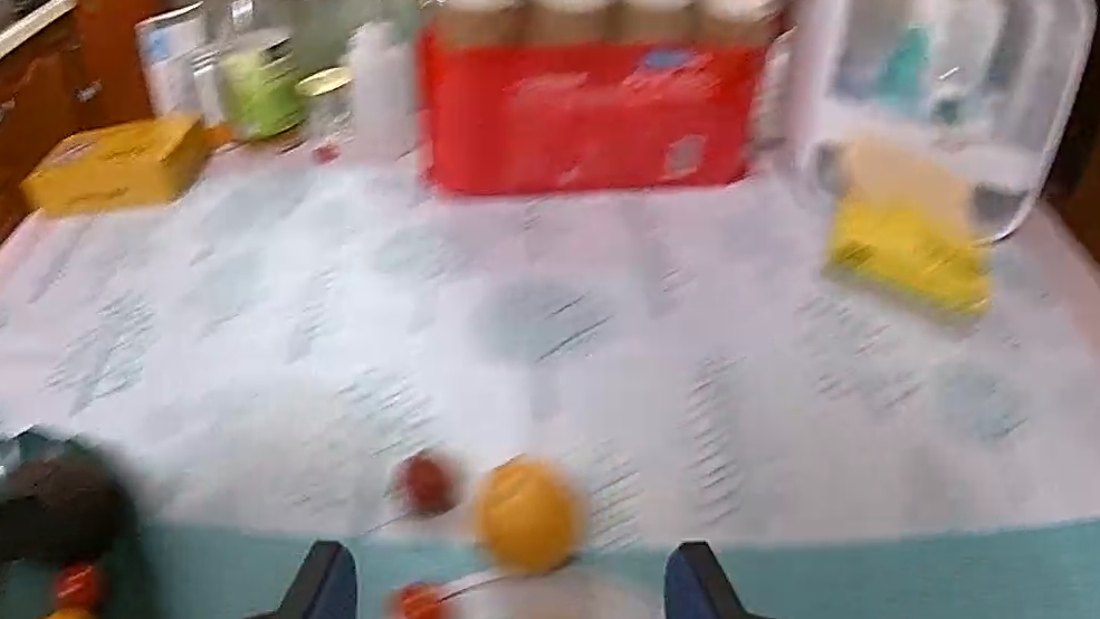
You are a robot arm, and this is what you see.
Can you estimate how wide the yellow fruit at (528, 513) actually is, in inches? 1.9
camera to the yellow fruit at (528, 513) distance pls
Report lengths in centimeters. 30.8
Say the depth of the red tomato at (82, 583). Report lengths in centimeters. 29.7
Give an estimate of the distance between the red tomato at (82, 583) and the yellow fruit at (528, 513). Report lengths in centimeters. 23.8
